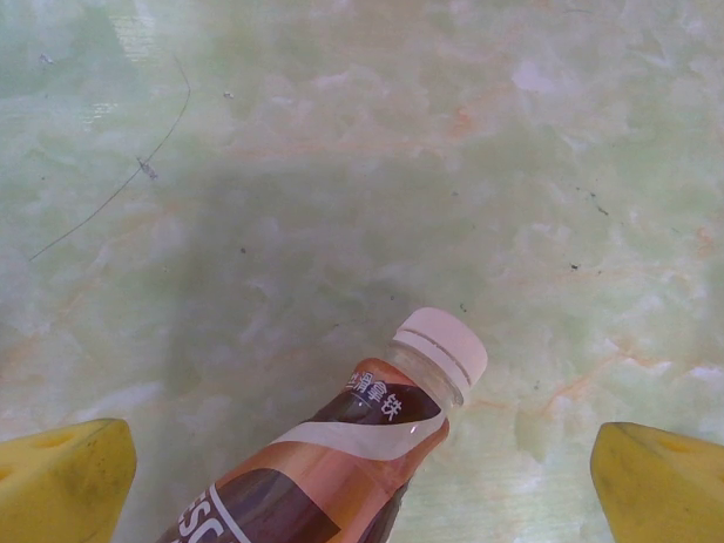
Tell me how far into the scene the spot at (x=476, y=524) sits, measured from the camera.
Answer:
Its depth is about 17.1 cm.
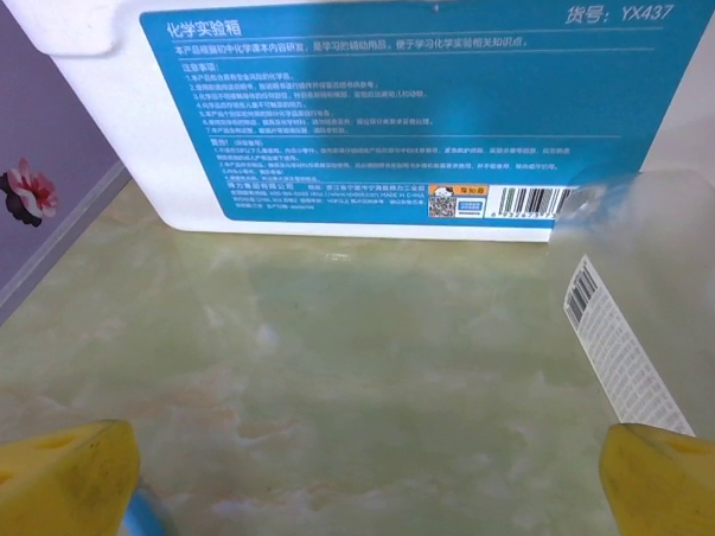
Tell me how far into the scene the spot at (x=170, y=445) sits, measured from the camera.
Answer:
Its depth is about 17.7 cm.
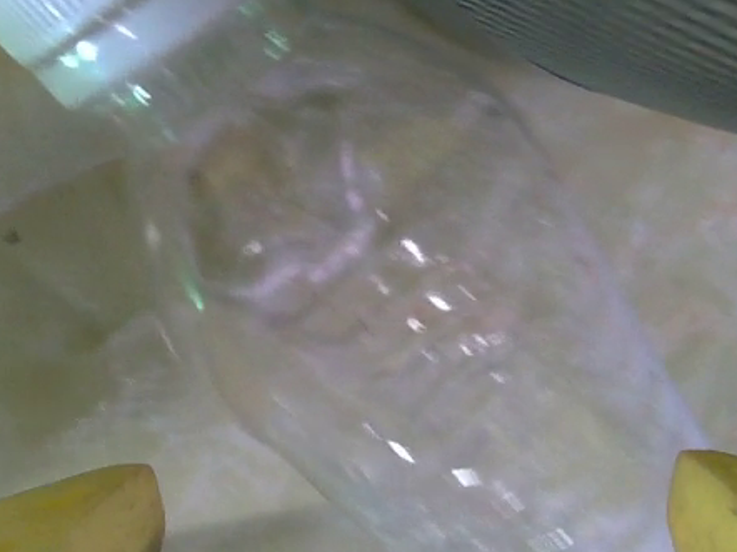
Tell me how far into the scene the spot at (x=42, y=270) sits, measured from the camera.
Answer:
Its depth is about 9.4 cm.
